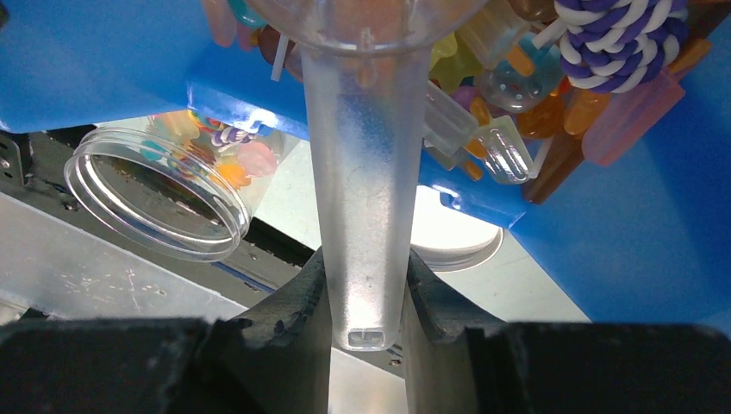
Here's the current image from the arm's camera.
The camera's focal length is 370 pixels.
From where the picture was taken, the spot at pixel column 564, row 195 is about 11.9 centimetres away.
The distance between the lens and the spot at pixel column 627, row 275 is 8.7 centimetres.
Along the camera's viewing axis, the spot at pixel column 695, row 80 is 8.4 centimetres out.
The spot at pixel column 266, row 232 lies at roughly 29.6 centimetres from the camera.
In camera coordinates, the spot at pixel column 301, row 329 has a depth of 7.3 centimetres.
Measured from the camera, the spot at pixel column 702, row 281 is 7.1 centimetres away.
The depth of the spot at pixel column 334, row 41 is 6.4 centimetres.
